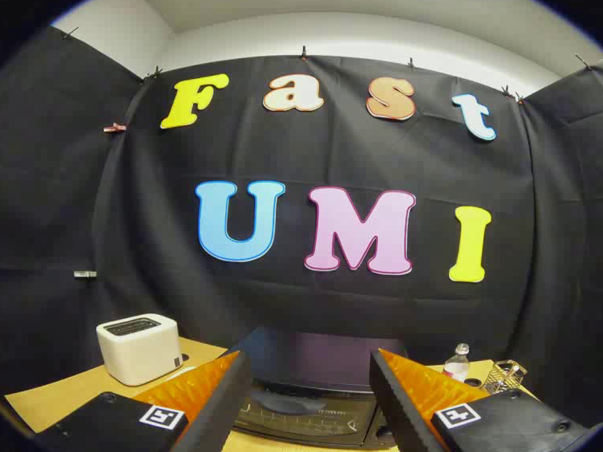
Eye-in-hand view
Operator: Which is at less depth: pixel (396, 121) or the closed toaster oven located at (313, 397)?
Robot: closed toaster oven located at (313, 397)
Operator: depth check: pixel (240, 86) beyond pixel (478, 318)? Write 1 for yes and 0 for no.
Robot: 1
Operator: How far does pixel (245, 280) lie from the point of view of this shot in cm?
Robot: 87.0
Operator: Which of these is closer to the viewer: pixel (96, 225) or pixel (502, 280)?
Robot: pixel (502, 280)
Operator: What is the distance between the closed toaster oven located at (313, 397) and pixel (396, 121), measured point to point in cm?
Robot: 105.2
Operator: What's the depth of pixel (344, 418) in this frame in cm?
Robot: 27.9
